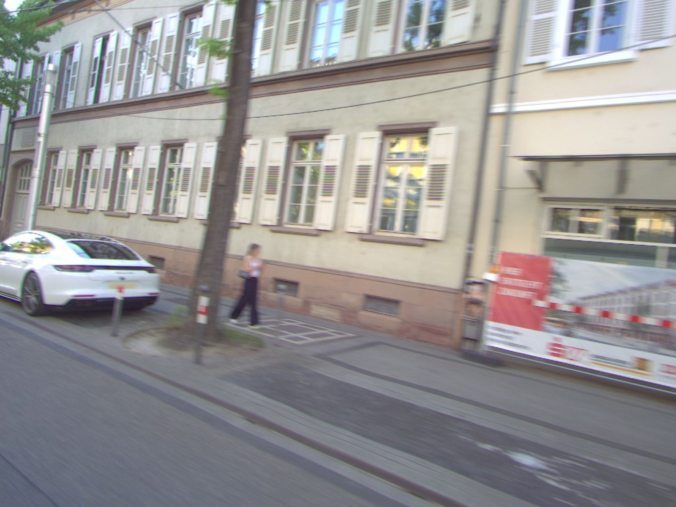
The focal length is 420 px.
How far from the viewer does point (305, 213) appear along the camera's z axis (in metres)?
11.4

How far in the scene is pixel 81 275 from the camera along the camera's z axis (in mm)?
7013

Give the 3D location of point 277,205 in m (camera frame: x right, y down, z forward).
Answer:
(-1.64, -1.26, 11.52)

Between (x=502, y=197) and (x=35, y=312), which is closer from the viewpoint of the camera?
(x=35, y=312)

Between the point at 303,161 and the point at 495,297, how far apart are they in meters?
6.27

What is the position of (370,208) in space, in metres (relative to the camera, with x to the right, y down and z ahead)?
(0.78, -1.01, 9.90)

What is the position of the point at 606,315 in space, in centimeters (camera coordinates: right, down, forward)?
(438, 98, 658)

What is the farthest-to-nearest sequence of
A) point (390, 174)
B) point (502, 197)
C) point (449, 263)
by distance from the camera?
point (390, 174)
point (449, 263)
point (502, 197)

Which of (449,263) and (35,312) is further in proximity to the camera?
(449,263)

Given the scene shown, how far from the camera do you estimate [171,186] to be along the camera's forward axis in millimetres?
15302

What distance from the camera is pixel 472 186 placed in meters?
8.58

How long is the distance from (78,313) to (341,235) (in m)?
5.63

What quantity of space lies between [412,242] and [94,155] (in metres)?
14.4

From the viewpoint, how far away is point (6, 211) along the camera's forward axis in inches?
849

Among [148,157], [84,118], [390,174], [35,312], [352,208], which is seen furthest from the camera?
[84,118]

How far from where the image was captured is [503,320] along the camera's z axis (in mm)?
7496

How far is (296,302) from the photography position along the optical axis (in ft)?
35.2

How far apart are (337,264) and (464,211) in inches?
131

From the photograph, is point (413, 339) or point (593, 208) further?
point (413, 339)

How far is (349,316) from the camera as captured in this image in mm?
9814

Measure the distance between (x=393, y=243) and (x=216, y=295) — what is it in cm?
438

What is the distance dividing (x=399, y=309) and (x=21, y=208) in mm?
21297

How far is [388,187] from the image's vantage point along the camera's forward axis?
9.91 meters
